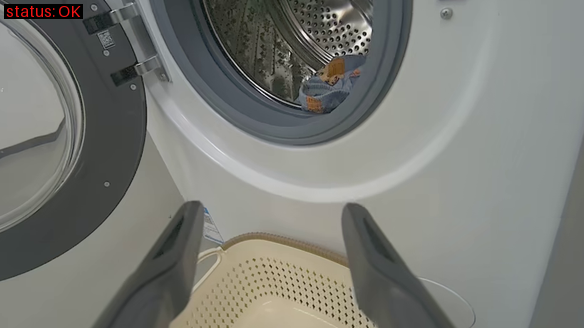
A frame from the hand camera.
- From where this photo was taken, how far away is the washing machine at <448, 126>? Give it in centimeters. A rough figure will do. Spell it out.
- thirty-two centimetres
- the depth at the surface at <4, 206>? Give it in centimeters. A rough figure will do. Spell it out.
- forty centimetres
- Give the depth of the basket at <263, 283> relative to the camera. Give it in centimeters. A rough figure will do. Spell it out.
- sixty centimetres
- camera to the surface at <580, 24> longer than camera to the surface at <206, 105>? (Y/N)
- N
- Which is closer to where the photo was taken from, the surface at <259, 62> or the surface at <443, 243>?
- the surface at <443, 243>
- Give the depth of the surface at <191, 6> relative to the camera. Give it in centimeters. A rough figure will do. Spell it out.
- forty-seven centimetres
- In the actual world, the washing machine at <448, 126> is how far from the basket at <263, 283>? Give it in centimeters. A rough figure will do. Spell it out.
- forty-two centimetres
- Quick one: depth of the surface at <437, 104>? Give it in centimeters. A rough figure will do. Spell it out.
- thirty-two centimetres
